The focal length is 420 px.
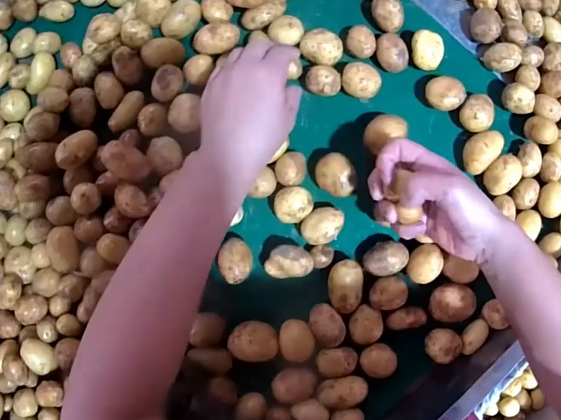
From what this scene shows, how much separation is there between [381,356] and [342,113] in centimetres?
27.7

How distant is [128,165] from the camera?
0.408 m

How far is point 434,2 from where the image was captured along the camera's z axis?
0.465m

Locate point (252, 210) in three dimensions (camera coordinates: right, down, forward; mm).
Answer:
(-31, 0, 458)

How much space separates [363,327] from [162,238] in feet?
0.798

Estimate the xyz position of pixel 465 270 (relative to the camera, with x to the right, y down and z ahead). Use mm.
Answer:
(199, 63, 413)

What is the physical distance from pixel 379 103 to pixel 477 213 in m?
0.196

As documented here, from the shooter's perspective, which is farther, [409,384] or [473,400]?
[409,384]

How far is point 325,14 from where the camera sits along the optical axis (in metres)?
0.459

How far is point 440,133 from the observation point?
0.456m

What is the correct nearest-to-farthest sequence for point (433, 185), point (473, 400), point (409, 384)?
point (433, 185) < point (473, 400) < point (409, 384)

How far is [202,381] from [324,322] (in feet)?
0.479

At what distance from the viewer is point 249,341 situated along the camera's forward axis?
42.1 centimetres

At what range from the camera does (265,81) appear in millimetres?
329

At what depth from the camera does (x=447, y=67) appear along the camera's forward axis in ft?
1.505

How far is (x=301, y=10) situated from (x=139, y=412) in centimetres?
45.2

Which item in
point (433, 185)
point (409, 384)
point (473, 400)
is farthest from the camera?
point (409, 384)

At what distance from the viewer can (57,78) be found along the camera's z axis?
0.439m

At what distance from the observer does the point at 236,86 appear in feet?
1.084

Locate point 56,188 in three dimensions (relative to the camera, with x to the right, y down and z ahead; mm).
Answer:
(-258, -30, 427)

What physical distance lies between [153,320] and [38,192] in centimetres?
25.5

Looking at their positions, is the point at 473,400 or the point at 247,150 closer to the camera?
the point at 247,150
